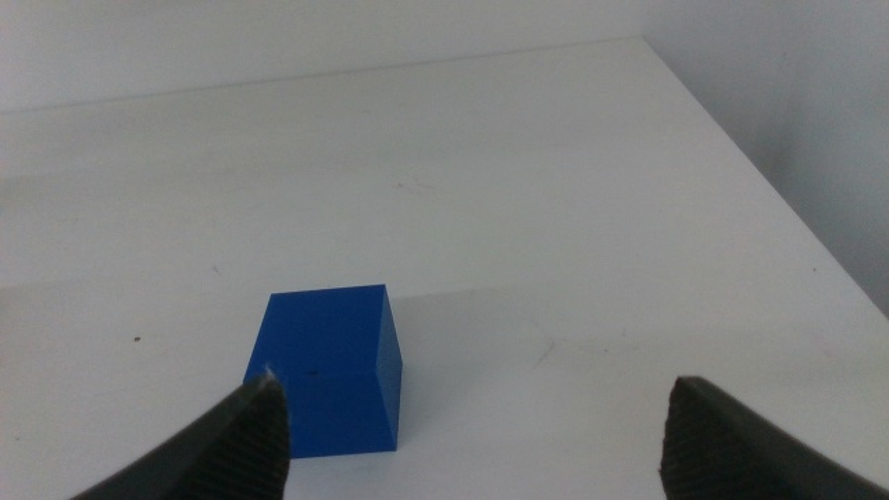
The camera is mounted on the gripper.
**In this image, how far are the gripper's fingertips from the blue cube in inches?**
5.6 inches

